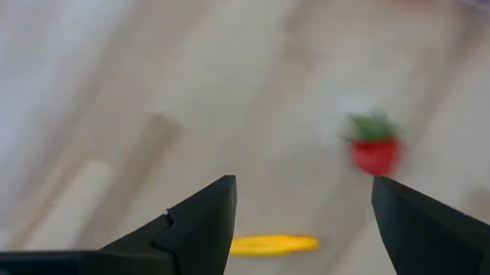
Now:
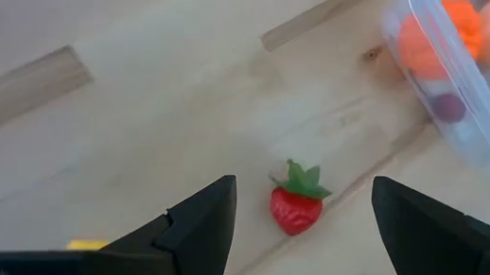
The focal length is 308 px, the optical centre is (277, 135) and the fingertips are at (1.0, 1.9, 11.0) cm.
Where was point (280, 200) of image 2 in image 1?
[360, 152]
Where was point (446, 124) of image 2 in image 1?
out of view
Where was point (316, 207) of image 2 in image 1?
[392, 145]
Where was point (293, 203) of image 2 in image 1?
[371, 150]
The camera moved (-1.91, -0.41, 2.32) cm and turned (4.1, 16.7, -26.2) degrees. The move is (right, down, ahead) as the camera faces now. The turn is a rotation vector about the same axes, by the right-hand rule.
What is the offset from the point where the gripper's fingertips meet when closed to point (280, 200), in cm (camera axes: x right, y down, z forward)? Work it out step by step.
In image 1: (360, 152)
Lens distortion: small
Corrected for the turn = (360, 152) rotated by (-4.1, -16.7, 26.2) degrees = (251, 187)
Shift in x = 251 - 280 = -29 px
Pixels from centre = 251 - 277 = -26 px
Depth = (focal length · move right - pixels from centre · move ahead) / shift = (308 · (-1.91) - (-26) · 2.32) / (-29) = (-588.28 - (-60.32)) / (-29) = -527.96 / (-29) = 18.2 cm
Right of the camera = (x - centre x) · depth / focal length = (280 - 277) · 18.2 / 308 = 0.2 cm
Down from the camera = (y - centre y) · depth / focal length = (200 - 135) · 18.2 / 308 = 3.8 cm
From the fingertips = (right, down, depth) - fingertips = (0.2, 3.8, 18.2) - (1.0, 1.9, 11.0) = (-0.8, 1.9, 7.2) cm
Between the fingers? no
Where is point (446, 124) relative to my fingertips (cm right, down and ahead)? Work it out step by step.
In image 1: out of view, so can't triangulate
Depth by eye ≈ 23.4 cm
Right of the camera ≈ 13.0 cm
Down from the camera ≈ -0.9 cm
From the fingertips = (right, down, depth) - fingertips = (13.0, -0.9, 23.4) - (1.0, 1.9, 11.0) = (12.0, -2.8, 12.4) cm
Between the fingers? no
